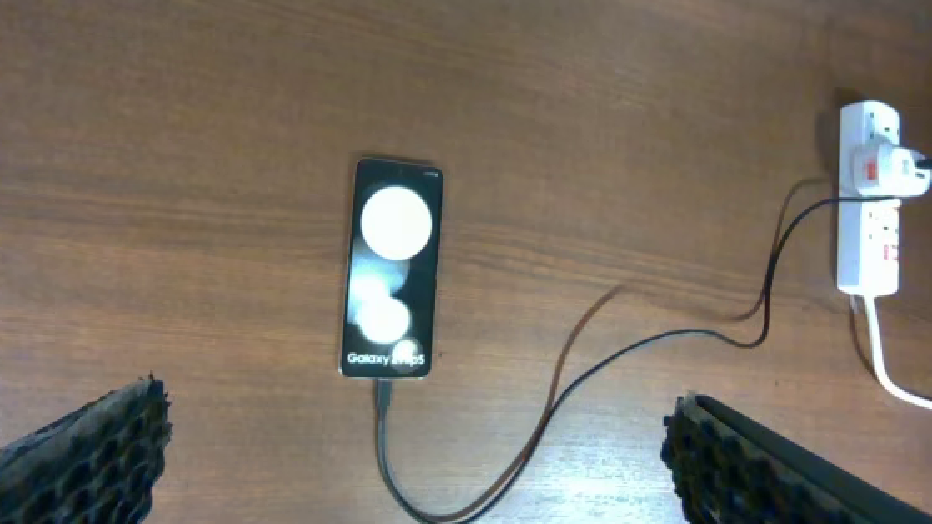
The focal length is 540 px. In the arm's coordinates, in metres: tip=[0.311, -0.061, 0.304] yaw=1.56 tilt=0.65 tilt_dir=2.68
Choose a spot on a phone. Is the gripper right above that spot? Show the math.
Phone: pixel (397, 201)
Spot straight below the gripper: (291, 321)
Gap right in the picture ≈ 0.075 m
Gap up in the picture ≈ 0.092 m
Picture right, in the arm's axes = (cos(yaw), sin(yaw)) = (cos(1.56), sin(1.56)) = (0.011, 1.000)
Picture up, in the arm's axes = (-sin(yaw), cos(yaw)) = (-1.000, 0.011)
Move = gap right × picture right + gap up × picture up = 0.075 × (0.011, 1.000) + 0.092 × (-1.000, 0.011) = (-0.091, 0.076) m
Goal = tip + move = (0.311, -0.061) + (-0.091, 0.076) = (0.220, 0.015) m
Distance to move = √((-0.091)² + 0.076²) = 0.119 m
Lined up (within 0.02 m)? 0.119 ≥ 0.02, so no
